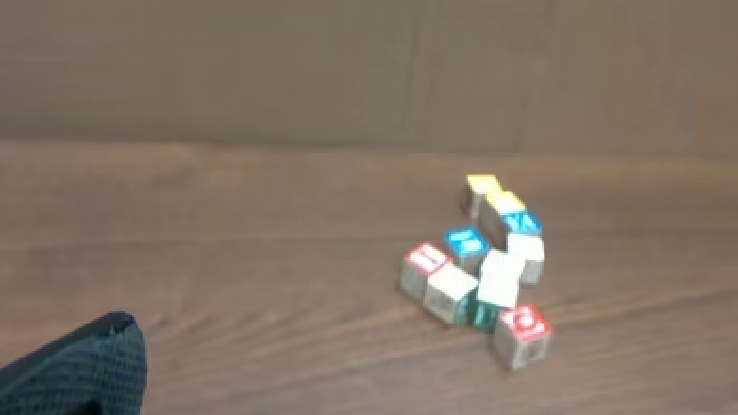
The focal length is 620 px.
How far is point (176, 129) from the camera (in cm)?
64.9
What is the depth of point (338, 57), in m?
0.65
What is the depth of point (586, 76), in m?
0.73
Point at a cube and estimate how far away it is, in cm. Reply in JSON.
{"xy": [521, 336], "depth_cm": 43.3}
